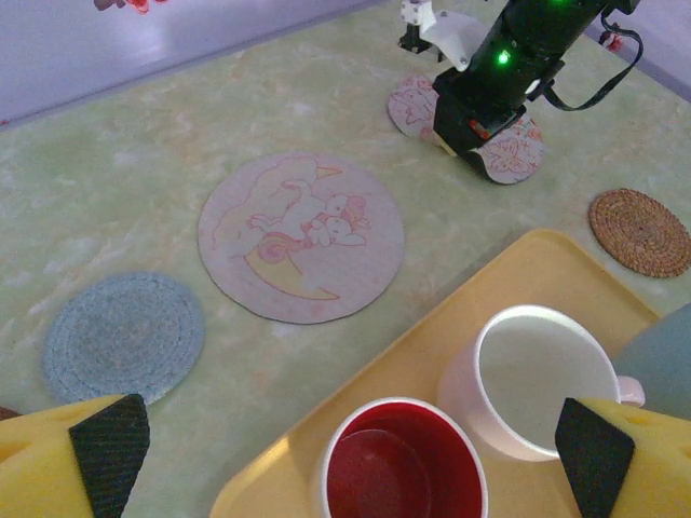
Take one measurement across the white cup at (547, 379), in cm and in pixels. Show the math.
Real size ≈ 8.6 cm
Endpoints: (485, 442), (591, 336)
Size in the image = √((591 - 485)² + (442 - 336)²) = 150 px
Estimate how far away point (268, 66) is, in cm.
48.4
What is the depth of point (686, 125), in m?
0.54
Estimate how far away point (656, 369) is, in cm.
27.9
